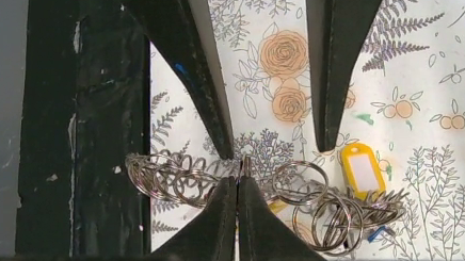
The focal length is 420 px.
<question>Width of the yellow-tagged key at (359, 165) please.
[A] 2.4 cm
[B] 1.1 cm
[C] 5.1 cm</question>
<answer>A</answer>
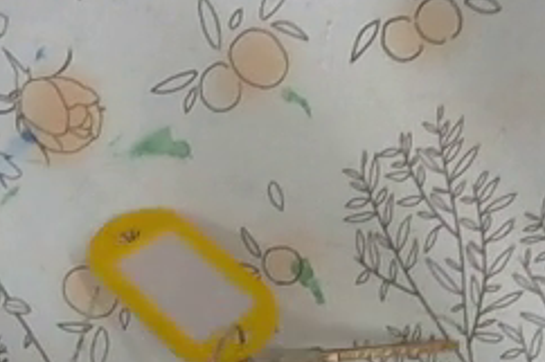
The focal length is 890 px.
<question>Width of the yellow tag please.
[A] 2.2 cm
[B] 7.5 cm
[C] 4.1 cm
[D] 13.6 cm</question>
<answer>A</answer>
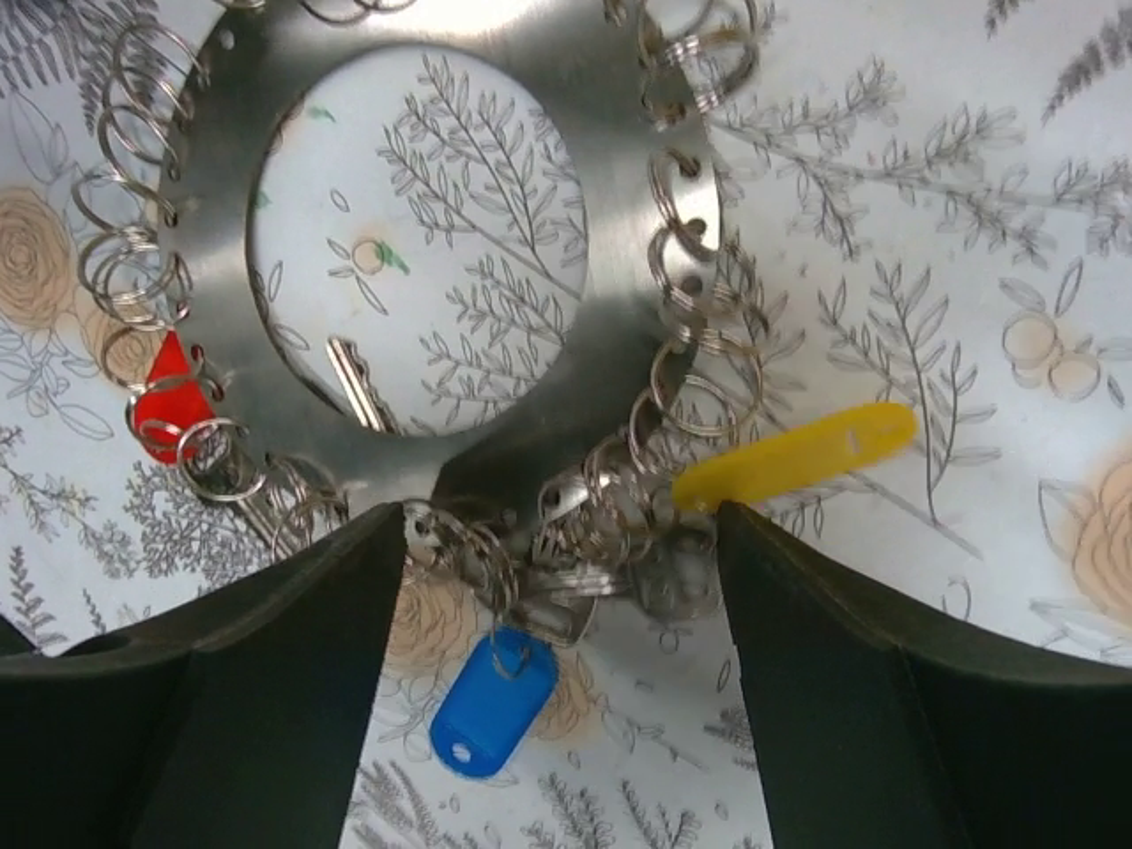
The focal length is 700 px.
<question>Width of the blue tag at (489, 708) please.
[A] 2.1 cm
[B] 3.9 cm
[C] 7.3 cm
[D] 13.4 cm</question>
<answer>A</answer>
